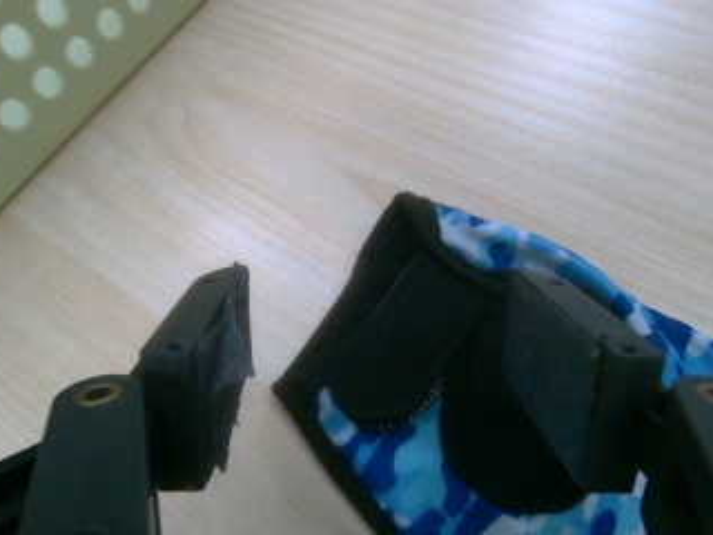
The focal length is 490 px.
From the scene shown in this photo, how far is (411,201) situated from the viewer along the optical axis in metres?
0.131

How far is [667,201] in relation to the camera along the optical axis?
0.148 m

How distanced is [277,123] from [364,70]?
0.038m

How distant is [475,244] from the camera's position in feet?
0.417

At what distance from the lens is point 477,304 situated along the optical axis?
121mm

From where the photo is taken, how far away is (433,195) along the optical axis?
0.152 meters

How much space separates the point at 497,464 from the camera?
0.108 meters

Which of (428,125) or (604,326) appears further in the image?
(428,125)

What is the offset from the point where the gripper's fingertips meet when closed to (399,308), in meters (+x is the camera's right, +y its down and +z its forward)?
(0.008, 0.004, 0.007)

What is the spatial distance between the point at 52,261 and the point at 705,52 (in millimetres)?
229

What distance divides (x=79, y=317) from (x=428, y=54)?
0.148 m

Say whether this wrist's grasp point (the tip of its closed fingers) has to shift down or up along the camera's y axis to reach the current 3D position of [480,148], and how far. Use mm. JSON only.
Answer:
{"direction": "up", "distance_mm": 45}

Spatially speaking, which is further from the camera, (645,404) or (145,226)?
(145,226)

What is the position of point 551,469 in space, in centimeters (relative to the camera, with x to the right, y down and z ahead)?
(4.2, 4.4, 10.7)

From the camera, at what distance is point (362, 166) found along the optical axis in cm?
15.8

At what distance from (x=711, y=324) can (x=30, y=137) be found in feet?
0.687

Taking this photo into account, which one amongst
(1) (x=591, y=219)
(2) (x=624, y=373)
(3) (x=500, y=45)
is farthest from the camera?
(3) (x=500, y=45)

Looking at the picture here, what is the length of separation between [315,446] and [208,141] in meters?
0.107

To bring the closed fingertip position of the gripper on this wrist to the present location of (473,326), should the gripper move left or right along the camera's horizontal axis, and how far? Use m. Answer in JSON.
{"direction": "right", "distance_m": 0.025}

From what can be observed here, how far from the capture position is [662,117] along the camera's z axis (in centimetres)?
16.1

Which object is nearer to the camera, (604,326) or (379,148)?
(604,326)

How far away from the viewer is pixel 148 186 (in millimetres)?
158

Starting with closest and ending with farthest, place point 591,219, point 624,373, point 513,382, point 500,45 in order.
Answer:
point 624,373 → point 513,382 → point 591,219 → point 500,45

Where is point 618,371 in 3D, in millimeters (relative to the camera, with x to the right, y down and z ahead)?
(36, 14, 68)

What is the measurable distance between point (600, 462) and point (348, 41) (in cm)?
16.2

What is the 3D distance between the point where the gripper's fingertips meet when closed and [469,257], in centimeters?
3.1

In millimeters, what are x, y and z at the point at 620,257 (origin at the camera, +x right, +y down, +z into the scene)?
(75, -3, 141)
